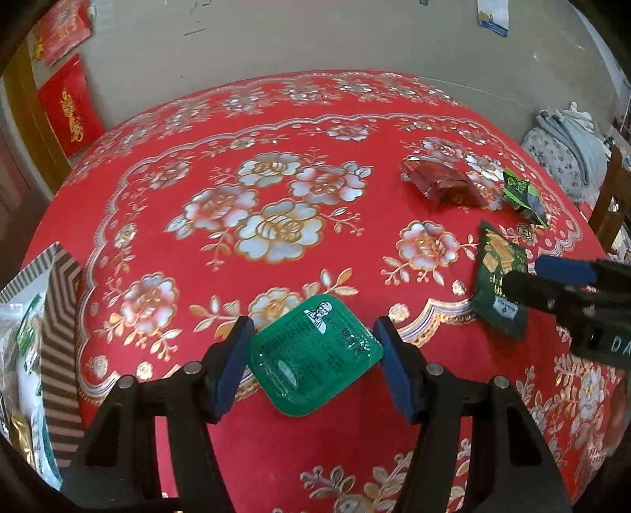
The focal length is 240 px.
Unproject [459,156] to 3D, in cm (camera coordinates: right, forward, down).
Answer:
(16.9, 22.3, -11.9)

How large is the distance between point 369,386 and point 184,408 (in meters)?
0.085

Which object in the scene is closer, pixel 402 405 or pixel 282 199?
pixel 402 405

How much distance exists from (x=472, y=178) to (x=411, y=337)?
18.7 cm

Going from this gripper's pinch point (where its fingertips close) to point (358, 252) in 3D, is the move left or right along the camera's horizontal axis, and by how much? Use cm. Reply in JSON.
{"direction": "right", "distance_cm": 2.9}

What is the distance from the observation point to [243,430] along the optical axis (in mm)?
91

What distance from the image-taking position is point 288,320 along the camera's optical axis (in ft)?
0.342

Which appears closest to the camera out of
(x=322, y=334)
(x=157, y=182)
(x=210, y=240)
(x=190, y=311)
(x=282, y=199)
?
(x=322, y=334)

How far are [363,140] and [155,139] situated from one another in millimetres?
285

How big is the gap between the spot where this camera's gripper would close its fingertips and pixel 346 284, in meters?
0.029

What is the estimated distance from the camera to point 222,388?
68 millimetres

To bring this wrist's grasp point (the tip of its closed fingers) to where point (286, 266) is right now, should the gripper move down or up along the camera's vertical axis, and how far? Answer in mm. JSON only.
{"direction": "up", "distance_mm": 31}

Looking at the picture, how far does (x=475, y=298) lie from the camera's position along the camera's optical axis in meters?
0.119

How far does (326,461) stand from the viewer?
3.30 inches

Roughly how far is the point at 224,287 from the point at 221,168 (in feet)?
0.416

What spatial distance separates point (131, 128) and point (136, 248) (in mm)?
365

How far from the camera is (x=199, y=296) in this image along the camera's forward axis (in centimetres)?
13.1

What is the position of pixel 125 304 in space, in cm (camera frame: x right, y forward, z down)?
(-12.7, 12.6, 3.0)

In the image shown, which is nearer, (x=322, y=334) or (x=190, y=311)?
(x=322, y=334)

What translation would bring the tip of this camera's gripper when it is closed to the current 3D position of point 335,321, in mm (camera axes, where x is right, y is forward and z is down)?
(10, -28, -8)

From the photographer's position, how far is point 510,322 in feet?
0.346

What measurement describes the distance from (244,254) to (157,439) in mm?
125

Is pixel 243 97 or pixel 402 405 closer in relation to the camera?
pixel 402 405

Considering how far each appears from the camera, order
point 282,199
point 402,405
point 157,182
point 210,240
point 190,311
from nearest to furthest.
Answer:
point 402,405
point 190,311
point 210,240
point 282,199
point 157,182

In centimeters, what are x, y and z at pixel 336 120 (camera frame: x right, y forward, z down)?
(3.0, 25.8, -16.9)

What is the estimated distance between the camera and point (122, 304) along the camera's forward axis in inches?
4.96

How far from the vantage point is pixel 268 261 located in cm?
14.5
